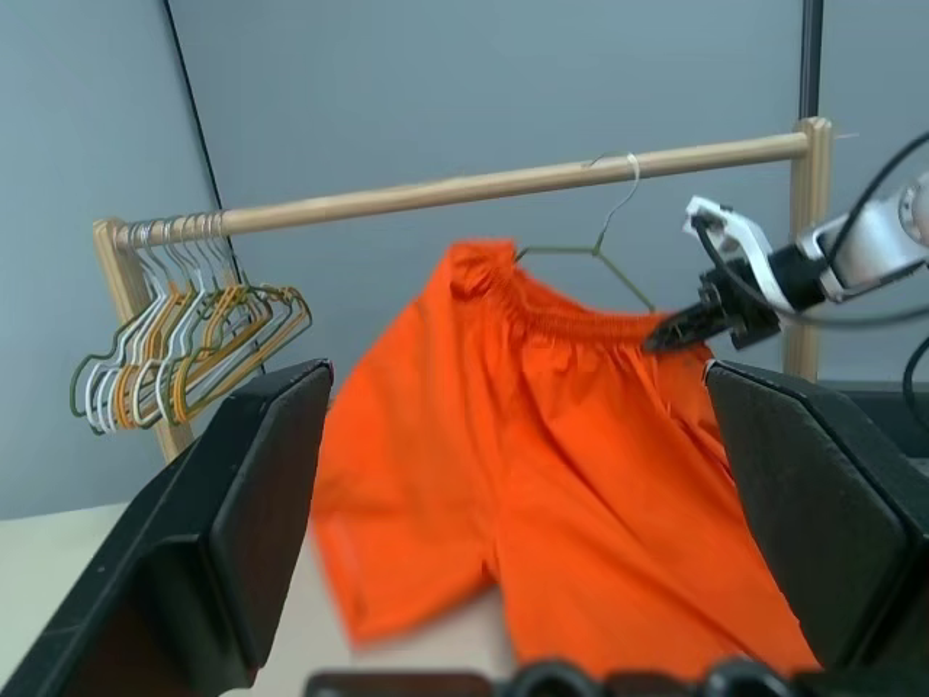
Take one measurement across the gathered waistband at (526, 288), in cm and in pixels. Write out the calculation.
Actual size ≈ 17.8 cm
Edge pixels: (450, 252), (635, 340)
Size in pixels = √((635 − 450)² + (340 − 252)²) = 205 px
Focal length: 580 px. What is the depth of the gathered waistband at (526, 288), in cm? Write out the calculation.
Distance = focal length × actual size ÷ size in pixels = 580 × 17.8 ÷ 205 = 50.4 cm
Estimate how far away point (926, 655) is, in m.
0.062
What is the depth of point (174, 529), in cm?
6.3
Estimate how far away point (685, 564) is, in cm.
41.7
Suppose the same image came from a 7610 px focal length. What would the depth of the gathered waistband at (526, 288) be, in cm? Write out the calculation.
Distance = focal length × actual size ÷ size in pixels = 7610 × 17.8 ÷ 205 = 660.8 cm
